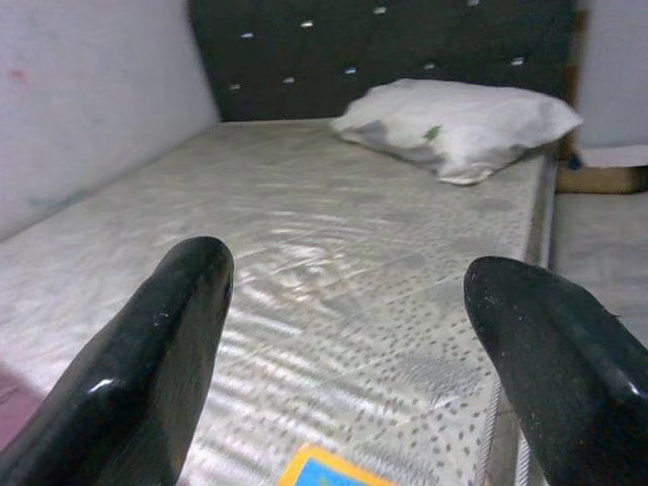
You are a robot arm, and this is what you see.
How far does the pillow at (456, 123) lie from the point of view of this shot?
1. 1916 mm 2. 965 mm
2. 965 mm
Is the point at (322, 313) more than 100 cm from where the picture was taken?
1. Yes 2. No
2. No
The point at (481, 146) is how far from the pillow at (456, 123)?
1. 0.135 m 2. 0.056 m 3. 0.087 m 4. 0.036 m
3. 0.087 m
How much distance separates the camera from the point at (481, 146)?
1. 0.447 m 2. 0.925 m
2. 0.925 m
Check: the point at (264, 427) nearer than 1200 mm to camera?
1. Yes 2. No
1. Yes
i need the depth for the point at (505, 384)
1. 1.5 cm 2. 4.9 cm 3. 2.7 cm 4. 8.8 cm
4. 8.8 cm
